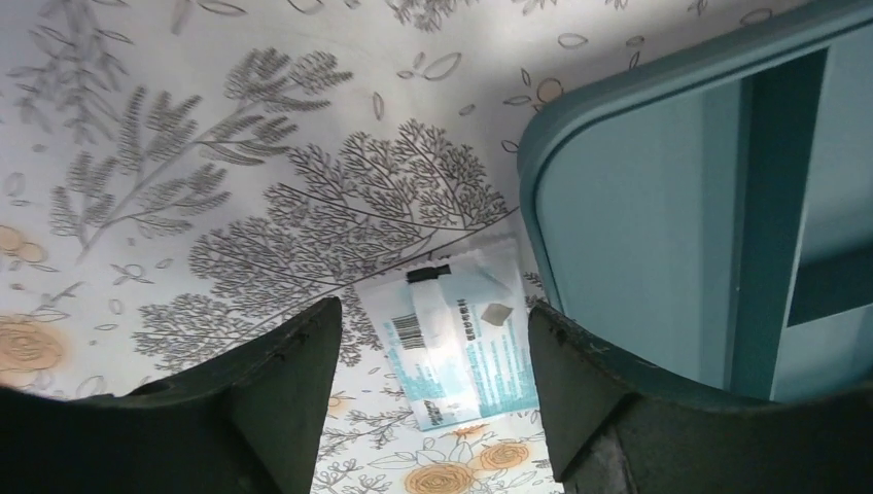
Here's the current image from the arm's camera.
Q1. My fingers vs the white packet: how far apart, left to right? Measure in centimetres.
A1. From here, 0.7 cm right.

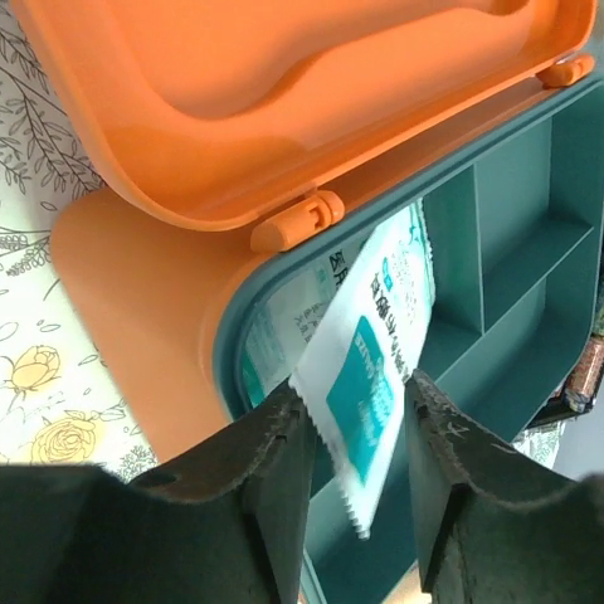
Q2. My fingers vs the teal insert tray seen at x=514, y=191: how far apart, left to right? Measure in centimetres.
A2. From here, 7.0 cm right.

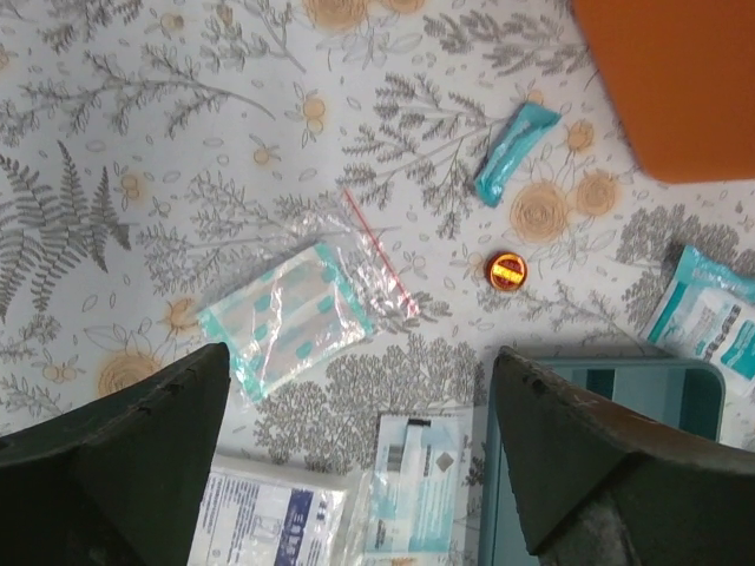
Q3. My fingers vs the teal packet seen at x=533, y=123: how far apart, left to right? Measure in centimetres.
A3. From here, 10.7 cm right.

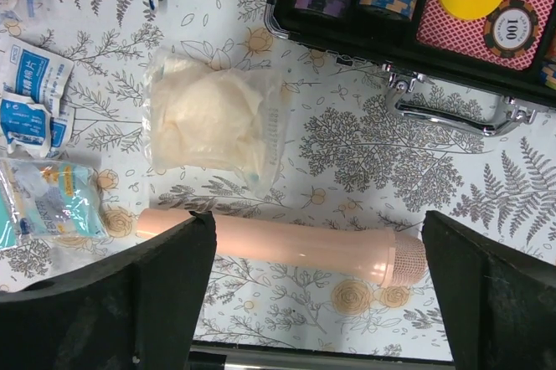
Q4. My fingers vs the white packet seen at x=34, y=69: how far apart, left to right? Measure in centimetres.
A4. From here, 21.3 cm left.

